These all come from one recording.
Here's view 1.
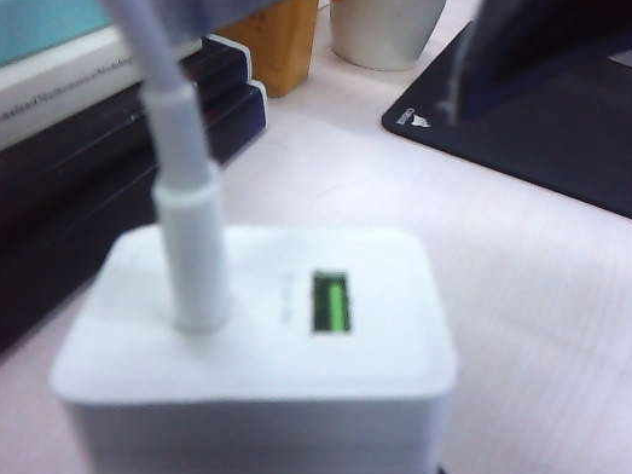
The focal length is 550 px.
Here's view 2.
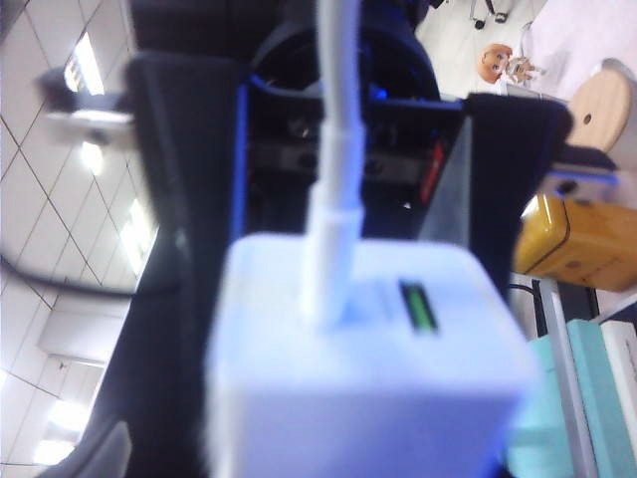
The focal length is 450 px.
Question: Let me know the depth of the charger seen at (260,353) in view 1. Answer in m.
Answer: roughly 0.059m

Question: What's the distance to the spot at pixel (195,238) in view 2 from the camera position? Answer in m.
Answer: roughly 0.106m

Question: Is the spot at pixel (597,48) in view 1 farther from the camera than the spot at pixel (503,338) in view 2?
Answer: yes

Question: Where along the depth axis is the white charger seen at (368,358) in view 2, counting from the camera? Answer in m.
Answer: roughly 0.065m

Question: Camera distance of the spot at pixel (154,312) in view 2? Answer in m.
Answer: roughly 0.391m

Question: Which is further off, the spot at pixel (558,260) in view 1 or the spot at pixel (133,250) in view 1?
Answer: the spot at pixel (558,260) in view 1

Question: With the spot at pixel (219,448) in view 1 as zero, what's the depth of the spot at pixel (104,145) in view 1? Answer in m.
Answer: roughly 0.175m

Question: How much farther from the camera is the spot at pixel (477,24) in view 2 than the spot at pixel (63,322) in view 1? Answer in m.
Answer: 2.453m

